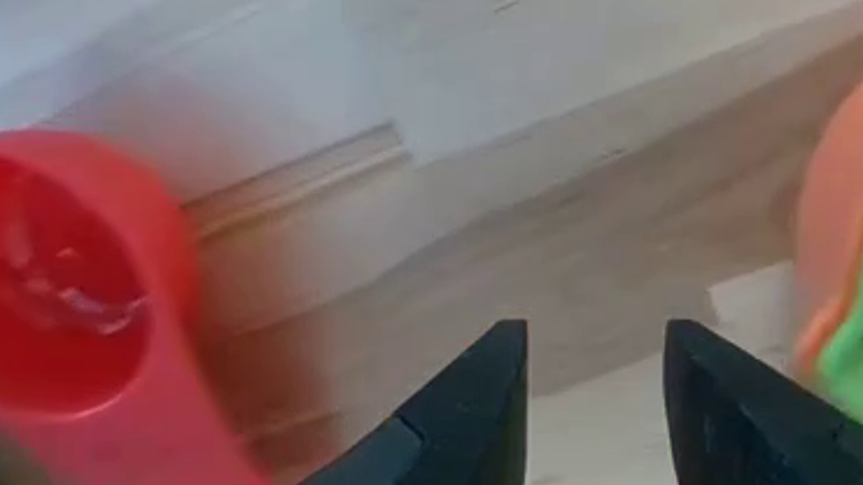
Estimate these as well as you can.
| the red-pink cup at [19, 304] lateral offset (cm; positive means right) | -12.3 |
| camera depth of the red-pink cup at [19, 304] (cm) | 16.3 |
